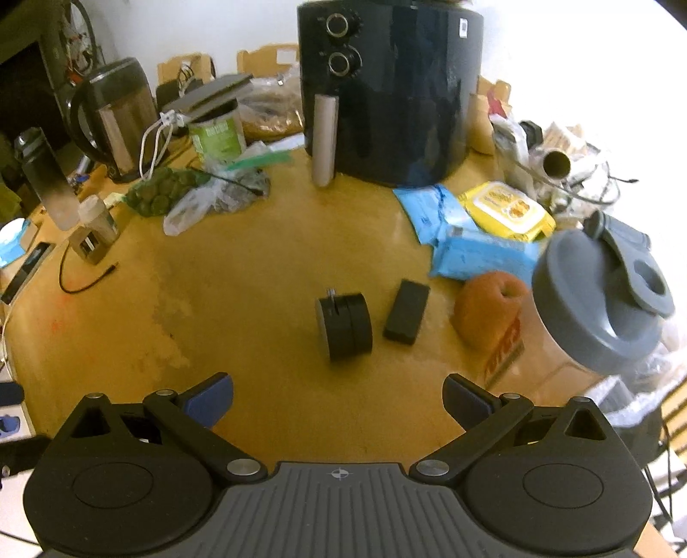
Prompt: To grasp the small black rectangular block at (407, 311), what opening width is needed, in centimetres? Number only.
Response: 3.3

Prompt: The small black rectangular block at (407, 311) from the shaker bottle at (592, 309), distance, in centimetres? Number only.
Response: 20.3

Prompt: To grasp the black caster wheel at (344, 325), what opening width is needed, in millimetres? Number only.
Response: 40

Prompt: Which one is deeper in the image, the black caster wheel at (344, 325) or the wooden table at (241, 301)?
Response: wooden table

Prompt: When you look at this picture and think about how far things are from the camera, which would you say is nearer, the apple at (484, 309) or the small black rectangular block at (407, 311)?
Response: apple

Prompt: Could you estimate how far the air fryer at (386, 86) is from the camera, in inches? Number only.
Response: 13.2

